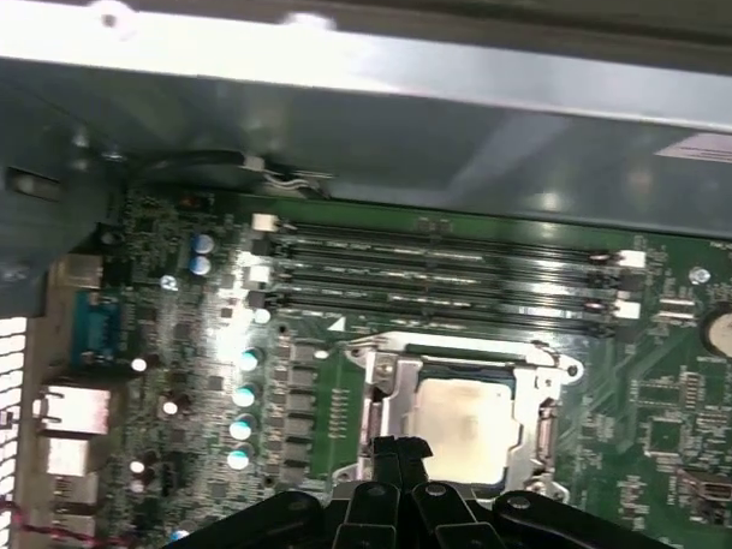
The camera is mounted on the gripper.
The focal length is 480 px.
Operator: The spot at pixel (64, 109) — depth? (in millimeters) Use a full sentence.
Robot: The spot at pixel (64, 109) has a depth from the camera of 119 millimeters.
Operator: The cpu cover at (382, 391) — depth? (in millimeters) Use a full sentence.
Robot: The cpu cover at (382, 391) has a depth from the camera of 201 millimeters.
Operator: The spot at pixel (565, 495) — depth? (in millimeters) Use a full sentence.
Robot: The spot at pixel (565, 495) has a depth from the camera of 206 millimeters.
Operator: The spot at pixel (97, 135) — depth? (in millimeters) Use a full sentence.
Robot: The spot at pixel (97, 135) has a depth from the camera of 135 millimeters.
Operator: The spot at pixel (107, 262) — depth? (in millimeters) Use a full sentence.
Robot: The spot at pixel (107, 262) has a depth from the camera of 196 millimeters.
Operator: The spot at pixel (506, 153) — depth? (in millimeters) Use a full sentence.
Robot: The spot at pixel (506, 153) has a depth from the camera of 121 millimeters.
